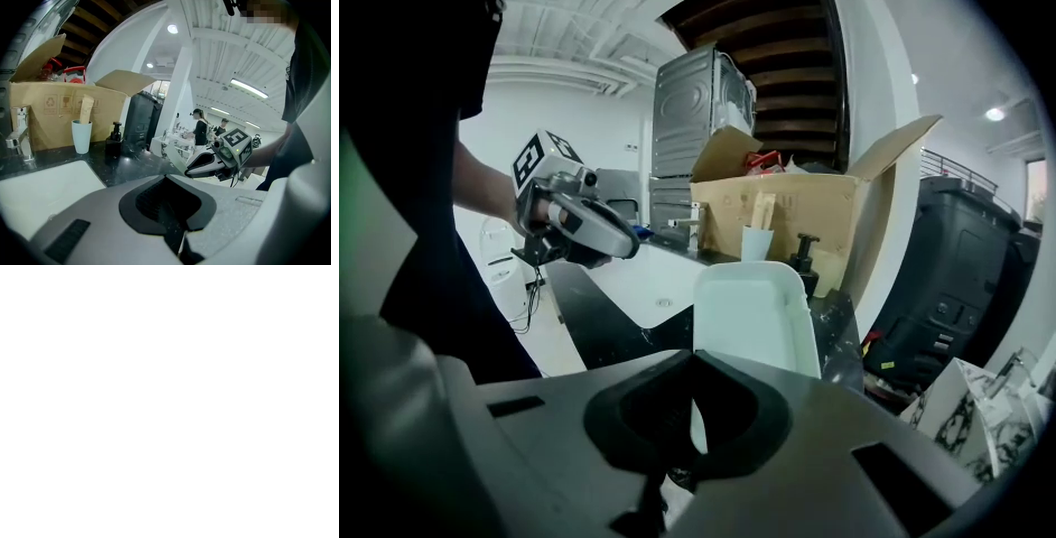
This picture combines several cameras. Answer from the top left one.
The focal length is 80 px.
### For my depth test, please say which of the spot at (205, 94) and the dark pump bottle at pixel (113, 139) is the farther object.
The spot at (205, 94)

### Which of the spot at (150, 134) and the spot at (100, 117) is at the greater distance from the camera?
The spot at (150, 134)

### Depth comparison between the spot at (145, 61) and the spot at (182, 65): which is farther?
The spot at (145, 61)

### Camera distance of the spot at (146, 66)? [m] No need to be exact.
3.8 metres

### Next, the distance between the dark pump bottle at pixel (113, 139) and the spot at (182, 65). [m] No need to be exact.
1.6 metres

### the camera and the spot at (170, 89) more than 0.79 metres apart? Yes or no?
Yes

